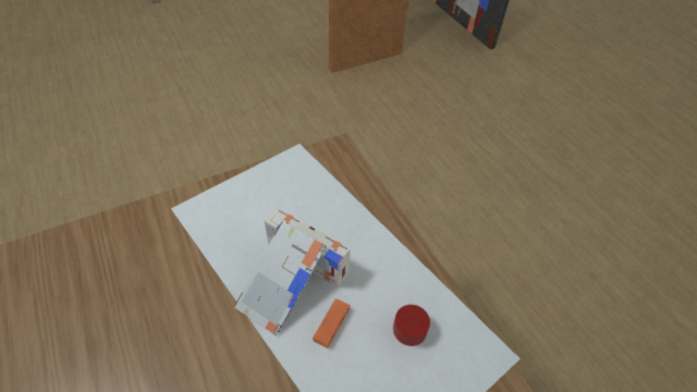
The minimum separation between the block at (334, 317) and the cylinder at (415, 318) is 6.7 centimeters.
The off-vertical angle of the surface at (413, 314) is 90°.
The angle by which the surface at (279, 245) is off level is 31°.
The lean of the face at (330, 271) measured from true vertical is 0°.
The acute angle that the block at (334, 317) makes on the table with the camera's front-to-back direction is 25°.
